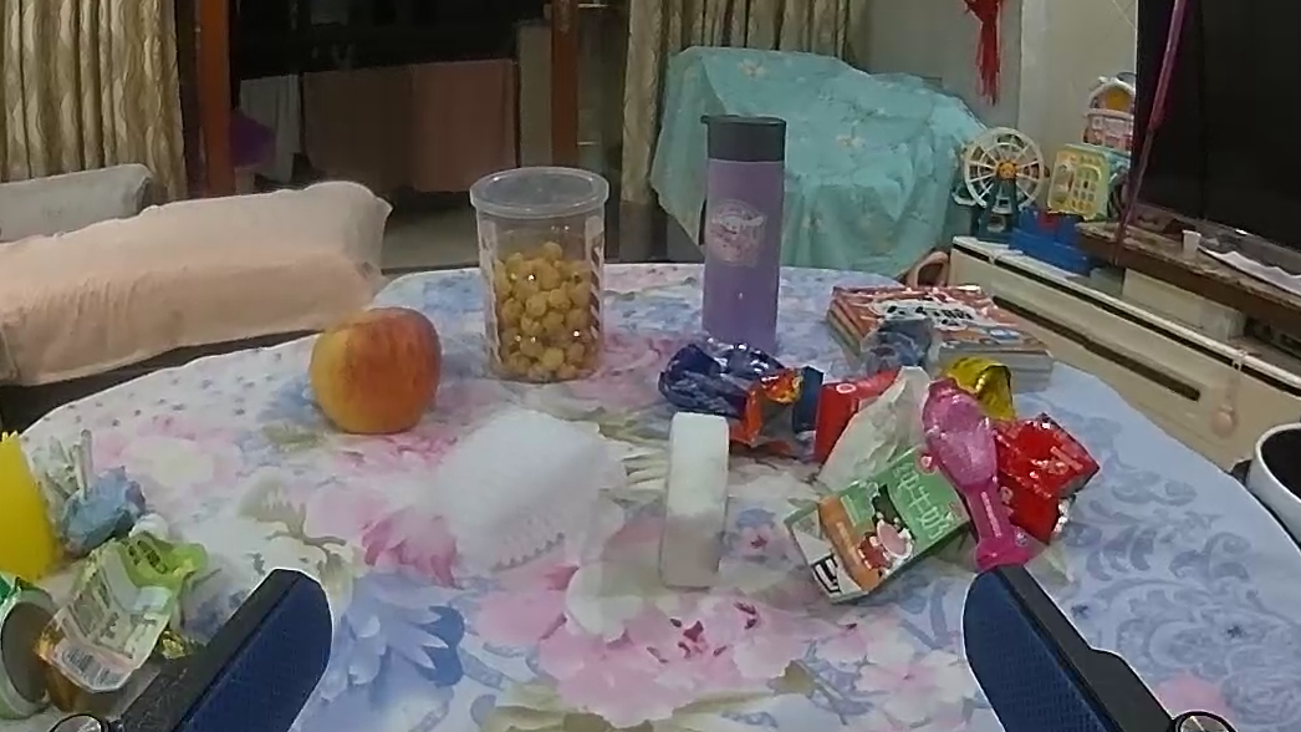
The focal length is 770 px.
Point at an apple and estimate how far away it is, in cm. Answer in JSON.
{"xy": [376, 370], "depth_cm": 45.9}
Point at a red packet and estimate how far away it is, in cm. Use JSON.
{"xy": [1047, 469], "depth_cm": 35.1}
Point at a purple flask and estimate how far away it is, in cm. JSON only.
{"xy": [743, 233], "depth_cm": 57.3}
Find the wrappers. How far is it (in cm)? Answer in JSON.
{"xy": [780, 401], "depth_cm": 43.6}
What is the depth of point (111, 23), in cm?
189.7
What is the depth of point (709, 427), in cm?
37.2
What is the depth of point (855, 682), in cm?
27.8
